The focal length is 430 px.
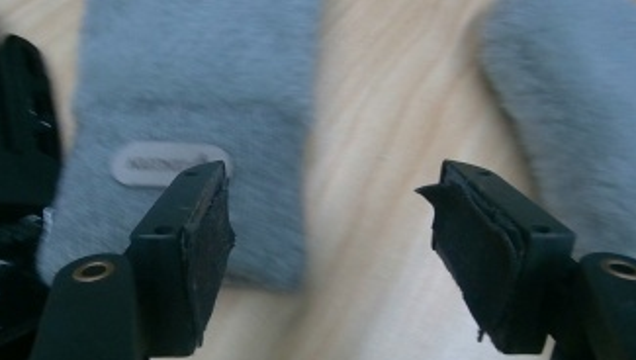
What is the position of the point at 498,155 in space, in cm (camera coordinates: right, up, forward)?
(7.7, 1.0, 18.4)

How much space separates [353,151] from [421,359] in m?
0.08

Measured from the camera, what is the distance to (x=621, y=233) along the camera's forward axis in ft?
0.49

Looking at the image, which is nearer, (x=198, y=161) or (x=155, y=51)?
(x=198, y=161)

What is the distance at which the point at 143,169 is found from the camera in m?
0.16

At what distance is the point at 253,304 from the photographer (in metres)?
0.15

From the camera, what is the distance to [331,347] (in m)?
0.14

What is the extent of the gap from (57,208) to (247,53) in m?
0.10

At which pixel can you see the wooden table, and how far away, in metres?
(380, 339), 0.147 metres

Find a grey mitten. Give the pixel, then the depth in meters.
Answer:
(202, 92), 0.174 meters

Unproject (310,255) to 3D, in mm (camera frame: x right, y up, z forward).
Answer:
(-3, -28, 157)

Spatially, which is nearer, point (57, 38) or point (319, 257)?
point (319, 257)

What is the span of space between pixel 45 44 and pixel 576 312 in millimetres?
217

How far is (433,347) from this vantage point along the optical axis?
14.8 cm

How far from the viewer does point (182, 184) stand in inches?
3.66

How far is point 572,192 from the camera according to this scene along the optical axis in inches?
6.45

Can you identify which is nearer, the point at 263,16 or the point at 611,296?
the point at 611,296

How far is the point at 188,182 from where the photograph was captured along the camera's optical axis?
94 mm

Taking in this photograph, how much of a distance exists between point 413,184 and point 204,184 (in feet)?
0.34
